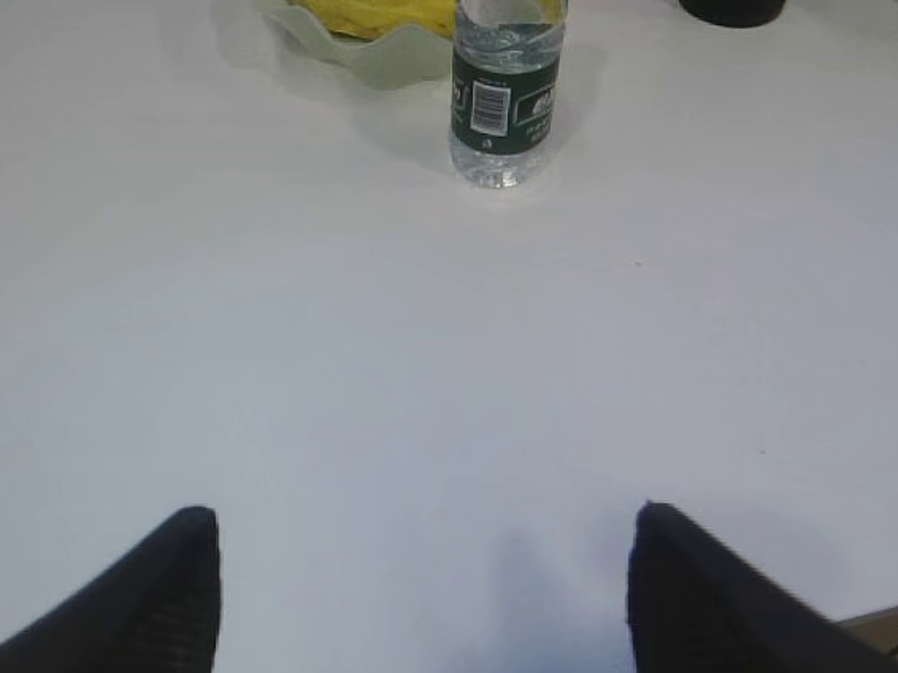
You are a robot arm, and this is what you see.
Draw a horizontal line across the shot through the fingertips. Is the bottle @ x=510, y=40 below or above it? Above
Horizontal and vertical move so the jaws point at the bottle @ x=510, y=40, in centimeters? 4.6 centimeters to the right, 7.9 centimeters up
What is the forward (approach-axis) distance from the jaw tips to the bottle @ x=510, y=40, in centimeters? Approximately 33.4 centimeters
